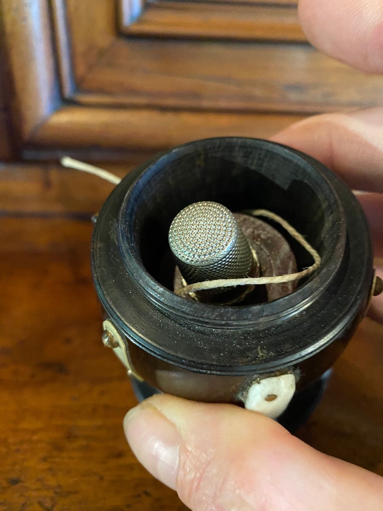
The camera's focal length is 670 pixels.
Measured across, the dark ebony container at (230,331) comes to 5 centimetres.
The range from the camera to the dark ebony container at (230,331) is 12 centimetres.
